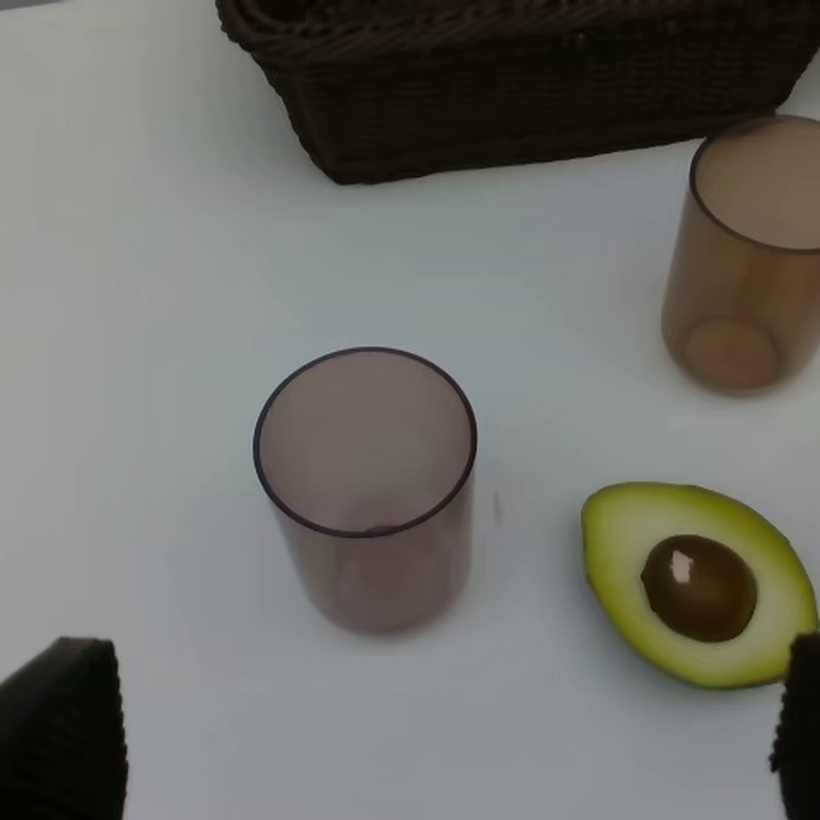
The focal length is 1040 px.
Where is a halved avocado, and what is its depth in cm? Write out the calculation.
Location: (701, 581)
Edge pixels: (591, 585), (810, 585)
Size in the image = 810 - 591 = 219 px
True size ≈ 7.4 cm
Depth = focal length * true size / size in the image = 1040 * 7.4 / 219 = 35.1 cm
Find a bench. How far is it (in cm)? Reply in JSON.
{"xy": [91, 342], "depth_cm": 48.1}
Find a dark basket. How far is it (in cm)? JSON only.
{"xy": [518, 77], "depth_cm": 47.9}
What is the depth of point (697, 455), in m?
0.437
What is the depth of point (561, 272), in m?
0.494
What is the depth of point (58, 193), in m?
0.533
